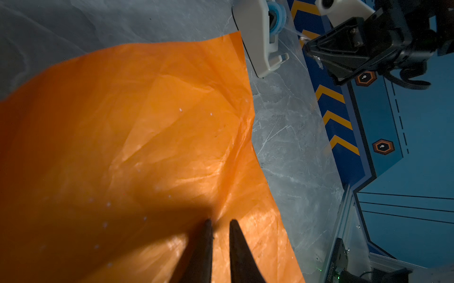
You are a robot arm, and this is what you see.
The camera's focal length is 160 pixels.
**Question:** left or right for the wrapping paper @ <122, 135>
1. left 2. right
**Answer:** 1

